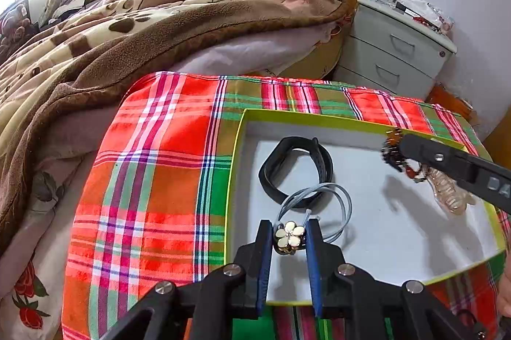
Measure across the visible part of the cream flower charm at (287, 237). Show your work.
Actual size ≈ 1.8 cm
Edges: (281, 251), (295, 223)
Size in the image = √((295 - 281)² + (251 - 223)²) = 31 px
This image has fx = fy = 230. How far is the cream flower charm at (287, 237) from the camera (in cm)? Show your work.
Distance = focal length · actual size / size in the image = 230 · 1.8 / 31 = 13.4 cm
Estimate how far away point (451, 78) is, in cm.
84.8
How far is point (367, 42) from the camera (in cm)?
70.7
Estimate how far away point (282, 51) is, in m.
0.468
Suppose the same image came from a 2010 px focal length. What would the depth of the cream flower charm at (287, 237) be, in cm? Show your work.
Distance = focal length · actual size / size in the image = 2010 · 1.8 / 31 = 116.7 cm
